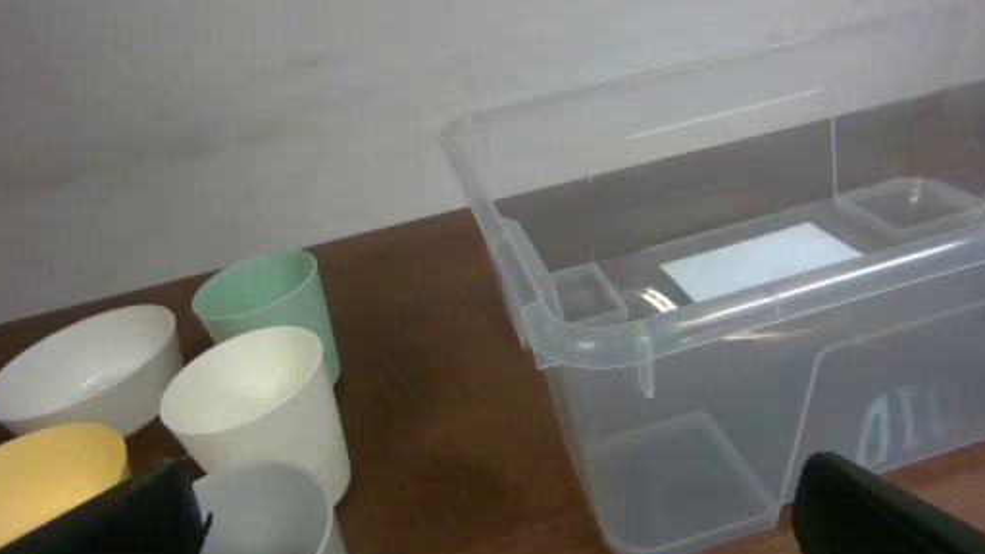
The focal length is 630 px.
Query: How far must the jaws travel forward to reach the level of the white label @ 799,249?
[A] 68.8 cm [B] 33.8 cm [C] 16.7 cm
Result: B
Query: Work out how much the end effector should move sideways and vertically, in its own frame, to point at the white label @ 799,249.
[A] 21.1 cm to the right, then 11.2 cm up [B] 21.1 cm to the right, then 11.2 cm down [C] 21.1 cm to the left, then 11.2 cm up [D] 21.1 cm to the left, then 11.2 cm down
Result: B
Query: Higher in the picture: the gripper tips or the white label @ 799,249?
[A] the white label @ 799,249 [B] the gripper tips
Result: A
